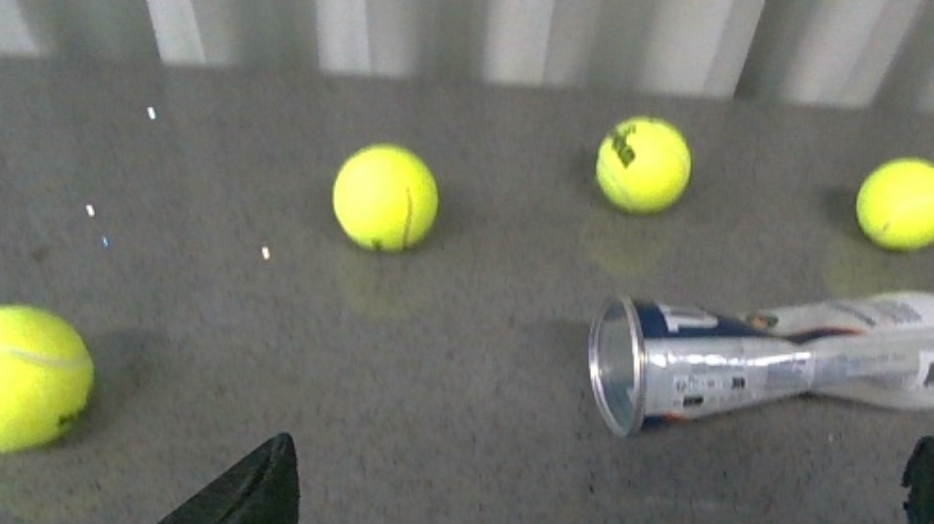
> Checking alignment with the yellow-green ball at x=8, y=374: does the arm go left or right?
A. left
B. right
A. left
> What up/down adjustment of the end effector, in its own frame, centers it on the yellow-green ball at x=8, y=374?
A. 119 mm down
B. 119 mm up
A. 119 mm down
